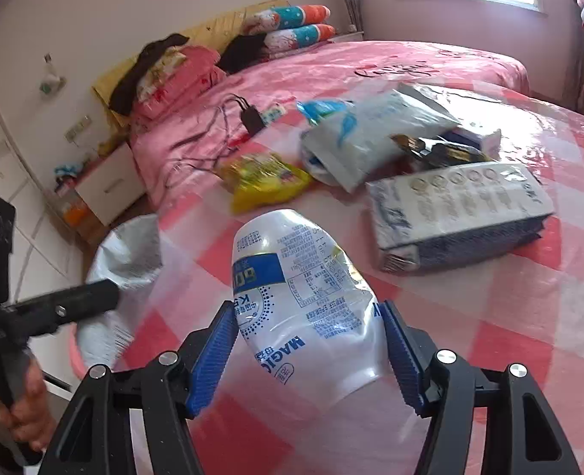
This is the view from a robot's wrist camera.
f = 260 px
camera-to-crumpled white bottle at (304, 293) distance	0.109 metres
distant one of the spot at pixel (347, 176), the spot at pixel (402, 30)	The spot at pixel (402, 30)
nearer of the spot at pixel (402, 208) and the spot at pixel (418, 424)	The spot at pixel (418, 424)
lens-to-spot at pixel (424, 26) distance	1.675 metres
direct distance the spot at pixel (402, 208)–the crumpled white bottle at (304, 293)	0.086 metres
depth of the spot at pixel (339, 158)	0.210 metres
